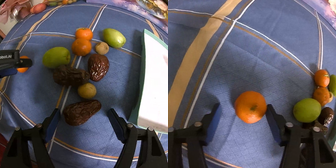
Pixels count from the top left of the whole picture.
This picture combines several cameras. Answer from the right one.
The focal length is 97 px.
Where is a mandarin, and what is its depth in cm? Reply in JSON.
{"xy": [250, 106], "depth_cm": 9.8}
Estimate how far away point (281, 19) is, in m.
0.160
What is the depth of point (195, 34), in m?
0.129
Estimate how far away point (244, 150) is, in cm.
11.3
